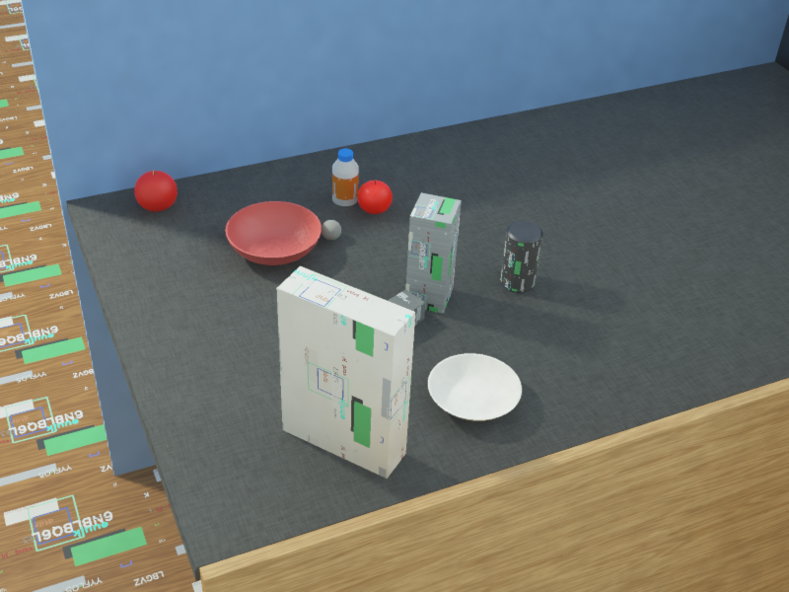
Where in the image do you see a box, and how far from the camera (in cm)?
[433,250], 184.3 cm

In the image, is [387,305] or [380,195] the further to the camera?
[380,195]

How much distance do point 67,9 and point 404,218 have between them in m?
0.75

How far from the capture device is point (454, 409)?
173.4cm

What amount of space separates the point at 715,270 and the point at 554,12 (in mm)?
710

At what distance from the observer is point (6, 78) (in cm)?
422.0

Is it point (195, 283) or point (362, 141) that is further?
point (362, 141)

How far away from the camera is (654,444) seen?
1.55 metres

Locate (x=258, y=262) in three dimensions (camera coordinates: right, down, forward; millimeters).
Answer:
(-253, -62, 1979)

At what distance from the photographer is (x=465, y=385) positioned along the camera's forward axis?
178.2 cm

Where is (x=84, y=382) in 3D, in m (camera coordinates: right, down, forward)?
(-0.857, 0.239, 2.937)

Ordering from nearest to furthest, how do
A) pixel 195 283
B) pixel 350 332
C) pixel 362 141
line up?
1. pixel 350 332
2. pixel 195 283
3. pixel 362 141

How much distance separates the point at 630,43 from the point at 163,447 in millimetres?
1507

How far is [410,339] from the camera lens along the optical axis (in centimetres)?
150.0

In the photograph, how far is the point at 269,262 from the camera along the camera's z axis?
1.97 m

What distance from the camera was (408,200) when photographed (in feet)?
7.22

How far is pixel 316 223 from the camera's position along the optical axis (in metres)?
2.05

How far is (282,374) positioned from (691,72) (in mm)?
1540
